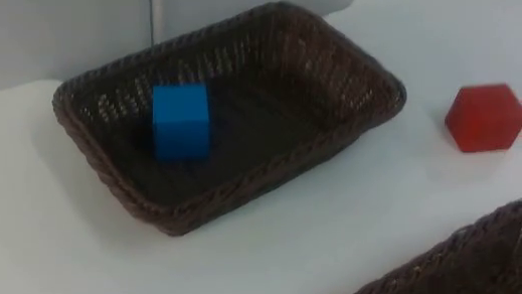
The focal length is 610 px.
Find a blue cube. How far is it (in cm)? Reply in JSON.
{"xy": [181, 121], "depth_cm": 54.1}
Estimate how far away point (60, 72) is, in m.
0.676
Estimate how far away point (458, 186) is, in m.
0.595
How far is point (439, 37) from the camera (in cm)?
74.3
